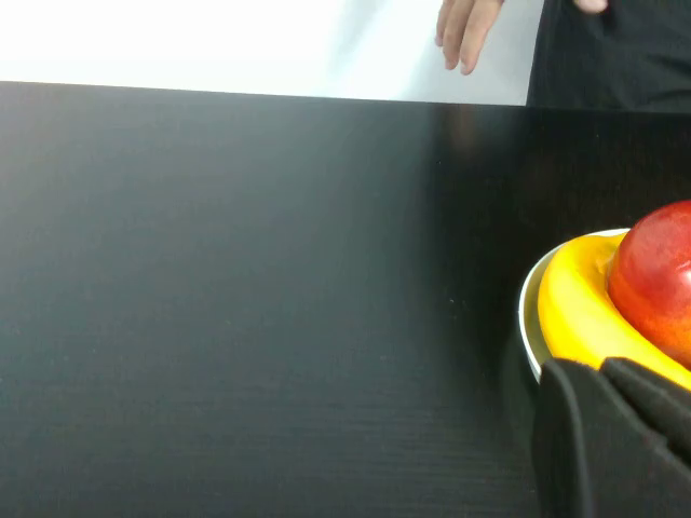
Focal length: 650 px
am i right that pixel (225, 427) is further from camera than pixel (236, 147)
Reply YES or NO. Answer: NO
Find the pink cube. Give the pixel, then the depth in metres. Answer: There isn't a pink cube in this view.
Please verify whether the lens is less than 0.1 m from the apple. Reply YES or NO. Answer: NO
Give the pixel coordinates of the banana. Answer: (572, 313)
